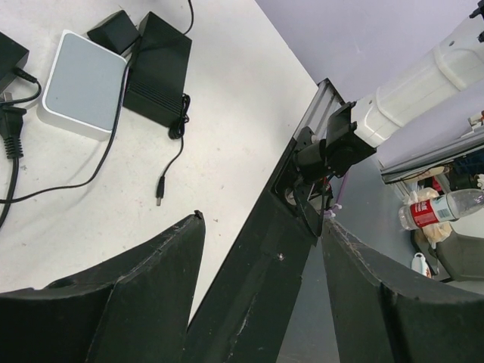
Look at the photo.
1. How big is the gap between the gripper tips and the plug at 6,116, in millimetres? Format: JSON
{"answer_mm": 270}
